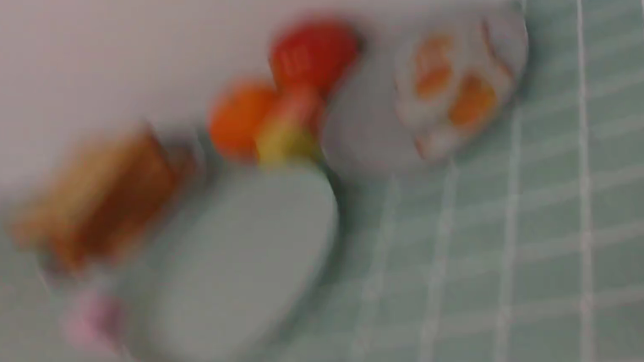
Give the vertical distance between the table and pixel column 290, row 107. 36 mm
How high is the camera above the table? 338 mm
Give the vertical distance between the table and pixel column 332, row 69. 26 mm
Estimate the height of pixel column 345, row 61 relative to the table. 21 mm
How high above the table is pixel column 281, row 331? 0 mm
